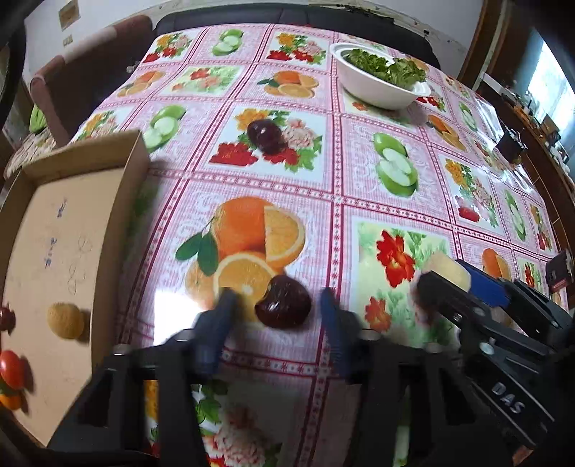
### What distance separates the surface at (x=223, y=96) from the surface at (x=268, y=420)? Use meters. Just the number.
0.307

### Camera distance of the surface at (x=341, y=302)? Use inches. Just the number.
5.0

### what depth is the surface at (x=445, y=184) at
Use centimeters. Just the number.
18.3

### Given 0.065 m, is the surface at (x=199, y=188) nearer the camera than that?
no

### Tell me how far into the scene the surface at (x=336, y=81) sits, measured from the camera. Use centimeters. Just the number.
26.2

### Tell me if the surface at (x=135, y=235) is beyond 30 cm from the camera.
no

